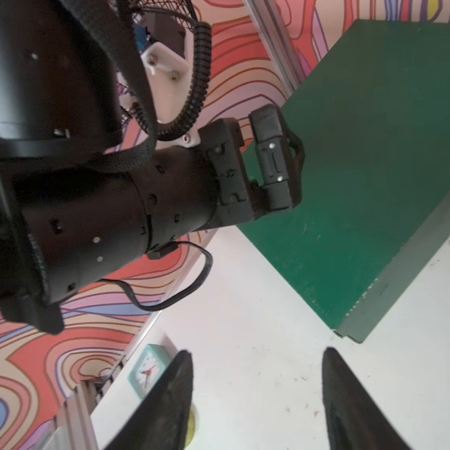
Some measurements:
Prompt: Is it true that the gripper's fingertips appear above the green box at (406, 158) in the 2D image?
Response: No.

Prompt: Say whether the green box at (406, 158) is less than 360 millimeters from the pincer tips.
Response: Yes.

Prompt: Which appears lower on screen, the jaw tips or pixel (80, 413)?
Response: Pixel (80, 413).

